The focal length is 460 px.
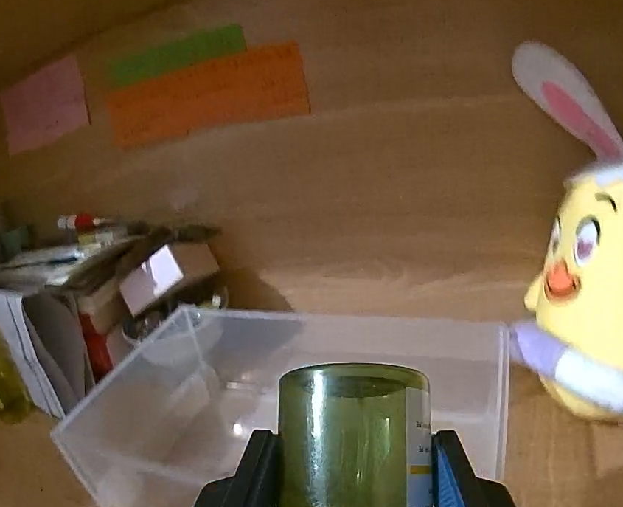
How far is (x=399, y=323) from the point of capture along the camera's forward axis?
299 mm

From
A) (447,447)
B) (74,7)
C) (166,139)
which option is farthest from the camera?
(166,139)

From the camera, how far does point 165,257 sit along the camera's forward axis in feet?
1.272

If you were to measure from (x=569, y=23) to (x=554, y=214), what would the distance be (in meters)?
0.164

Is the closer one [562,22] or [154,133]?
[562,22]

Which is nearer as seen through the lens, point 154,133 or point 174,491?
point 174,491

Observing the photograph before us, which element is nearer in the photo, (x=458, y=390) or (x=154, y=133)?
(x=458, y=390)

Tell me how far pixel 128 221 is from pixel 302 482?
423mm

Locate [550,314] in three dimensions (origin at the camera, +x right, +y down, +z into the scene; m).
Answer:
(0.154, 0.035, 0.264)

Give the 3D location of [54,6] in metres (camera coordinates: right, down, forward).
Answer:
(-0.226, -0.228, 0.314)

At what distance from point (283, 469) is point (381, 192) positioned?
1.024ft

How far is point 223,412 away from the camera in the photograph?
13.82 inches

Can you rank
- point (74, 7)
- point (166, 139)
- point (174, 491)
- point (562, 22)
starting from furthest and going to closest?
point (166, 139), point (74, 7), point (562, 22), point (174, 491)

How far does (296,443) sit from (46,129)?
504mm

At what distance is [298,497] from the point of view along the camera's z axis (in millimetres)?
93

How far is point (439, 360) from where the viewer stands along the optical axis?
0.299 metres

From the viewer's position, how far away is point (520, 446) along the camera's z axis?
261mm

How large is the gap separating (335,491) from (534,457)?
227mm

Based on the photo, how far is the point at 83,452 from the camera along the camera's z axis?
0.229 metres

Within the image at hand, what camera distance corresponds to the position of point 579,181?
0.261 m

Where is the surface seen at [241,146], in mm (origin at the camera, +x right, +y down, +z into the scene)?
(-64, -98, 406)

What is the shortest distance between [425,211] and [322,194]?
90mm

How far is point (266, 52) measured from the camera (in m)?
0.367
